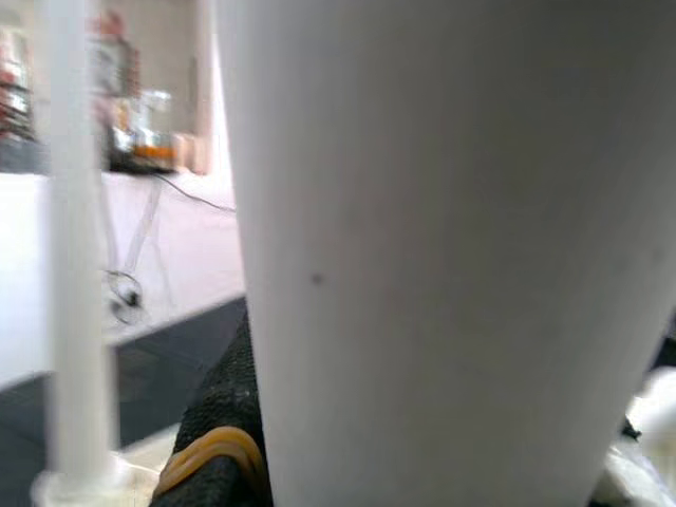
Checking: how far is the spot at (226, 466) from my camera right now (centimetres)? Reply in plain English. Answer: The depth is 6.6cm.
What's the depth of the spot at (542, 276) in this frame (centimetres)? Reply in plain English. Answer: Roughly 4.8cm from the viewpoint.
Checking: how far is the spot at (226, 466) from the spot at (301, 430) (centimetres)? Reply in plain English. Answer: approx 1.3cm
